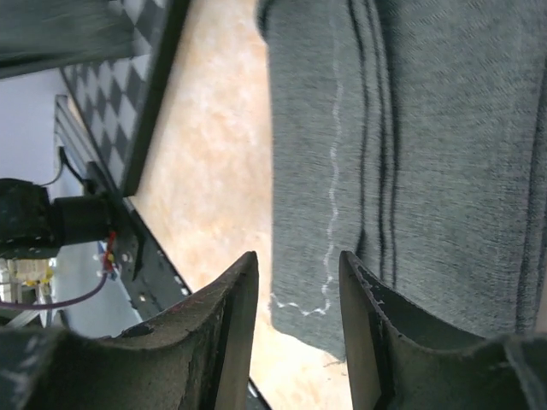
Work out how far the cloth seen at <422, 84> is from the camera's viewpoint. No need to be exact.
177 millimeters or so.

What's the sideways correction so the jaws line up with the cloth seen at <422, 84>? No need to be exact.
From here, 59 millimeters to the right.

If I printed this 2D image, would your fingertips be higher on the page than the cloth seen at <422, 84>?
No.

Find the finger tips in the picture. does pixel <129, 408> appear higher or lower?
Pixel <129, 408> is lower in the picture.

